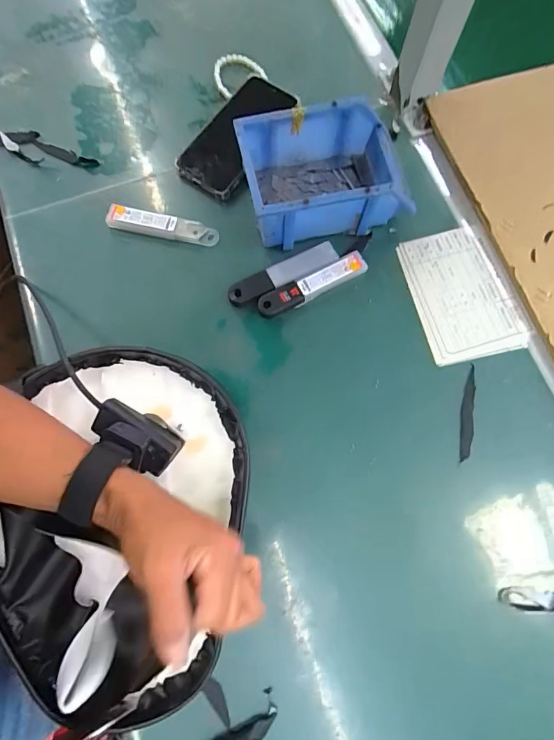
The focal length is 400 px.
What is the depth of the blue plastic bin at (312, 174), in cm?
44.0
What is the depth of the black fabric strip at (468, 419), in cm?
41.2
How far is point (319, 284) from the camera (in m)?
0.435
